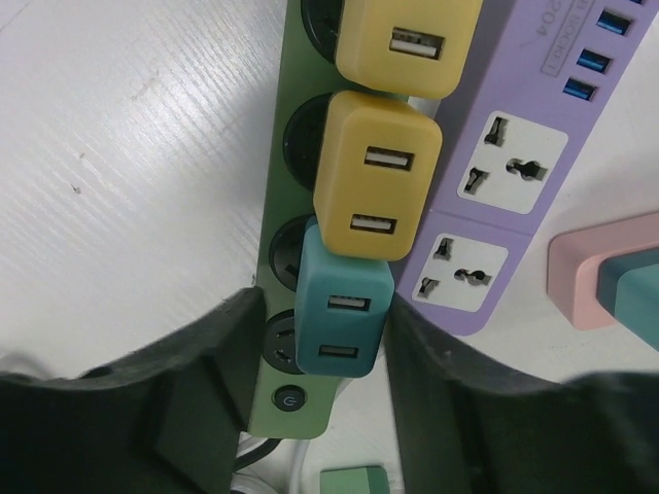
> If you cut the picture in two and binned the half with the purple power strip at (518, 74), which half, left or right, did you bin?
right
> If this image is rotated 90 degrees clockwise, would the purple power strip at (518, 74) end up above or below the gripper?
below
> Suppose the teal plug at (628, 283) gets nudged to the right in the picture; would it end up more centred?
no
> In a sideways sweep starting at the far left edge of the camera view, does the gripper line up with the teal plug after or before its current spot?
after
